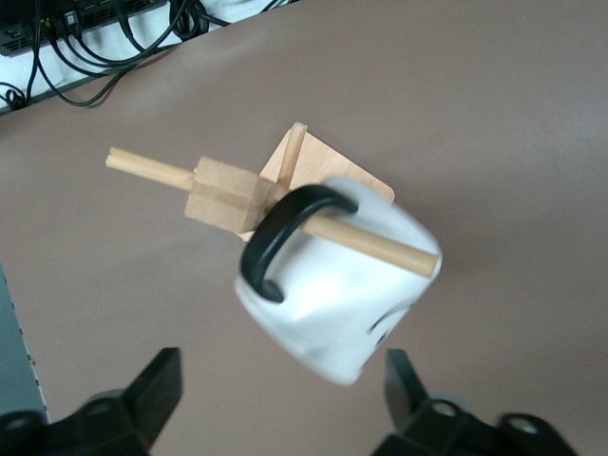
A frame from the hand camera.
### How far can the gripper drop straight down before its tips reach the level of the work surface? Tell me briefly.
I'd estimate 32.2 centimeters.

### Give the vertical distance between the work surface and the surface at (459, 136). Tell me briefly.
Its height is 0.0 centimeters.

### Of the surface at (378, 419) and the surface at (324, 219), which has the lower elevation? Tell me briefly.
The surface at (378, 419) is lower.

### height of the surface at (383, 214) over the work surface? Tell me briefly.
It's 29.6 centimeters up.

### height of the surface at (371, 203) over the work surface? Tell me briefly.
Its height is 29.5 centimeters.

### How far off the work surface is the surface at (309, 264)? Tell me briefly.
Its height is 29.9 centimeters.

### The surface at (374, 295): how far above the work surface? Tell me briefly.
Its height is 29.5 centimeters.

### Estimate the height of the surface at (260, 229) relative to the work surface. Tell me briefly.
It's 31.6 centimeters up.

